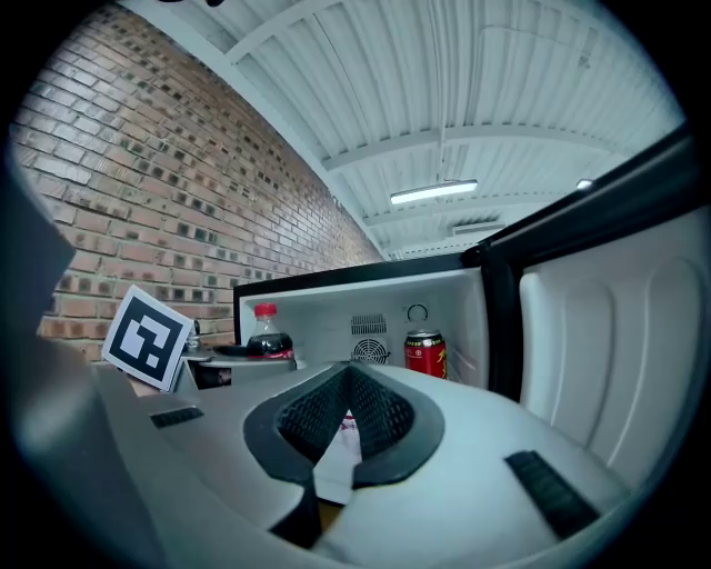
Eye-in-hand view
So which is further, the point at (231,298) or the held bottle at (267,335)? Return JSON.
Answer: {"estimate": "point at (231,298)"}
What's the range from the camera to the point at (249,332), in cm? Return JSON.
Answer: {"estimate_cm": 27.4}
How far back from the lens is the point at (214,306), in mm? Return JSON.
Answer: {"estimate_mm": 553}
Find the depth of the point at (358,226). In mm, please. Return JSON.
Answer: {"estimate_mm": 2497}
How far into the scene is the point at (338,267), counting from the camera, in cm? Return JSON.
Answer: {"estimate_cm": 169.2}
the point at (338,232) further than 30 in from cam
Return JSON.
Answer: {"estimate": true}
